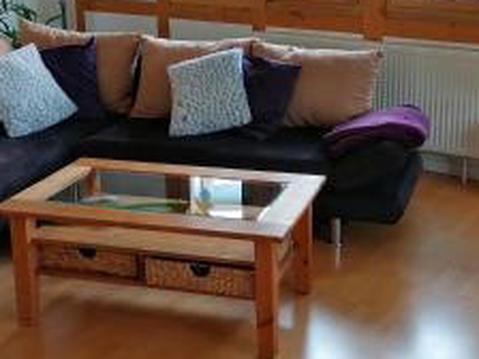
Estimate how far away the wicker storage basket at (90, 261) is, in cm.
287.5
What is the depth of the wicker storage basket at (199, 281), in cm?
274.4
